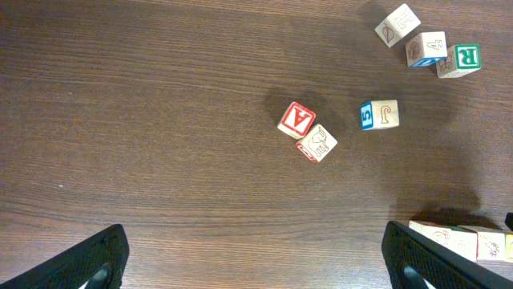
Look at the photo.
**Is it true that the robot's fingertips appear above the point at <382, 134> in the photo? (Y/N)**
N.

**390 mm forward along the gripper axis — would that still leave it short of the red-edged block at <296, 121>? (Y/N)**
N

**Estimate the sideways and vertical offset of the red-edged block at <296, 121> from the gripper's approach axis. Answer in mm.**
Move 44 mm right and 30 mm down.

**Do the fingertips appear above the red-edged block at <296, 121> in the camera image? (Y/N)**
N.

